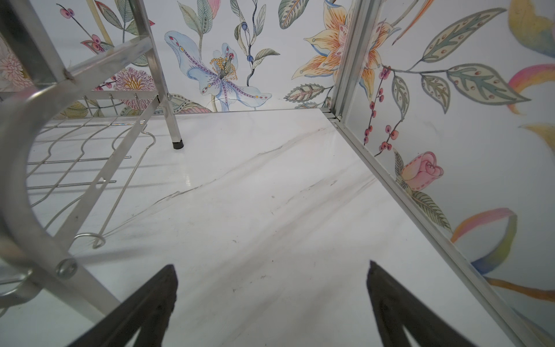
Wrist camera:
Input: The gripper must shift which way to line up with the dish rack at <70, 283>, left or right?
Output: left
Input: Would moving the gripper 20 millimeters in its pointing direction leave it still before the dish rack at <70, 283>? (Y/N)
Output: N
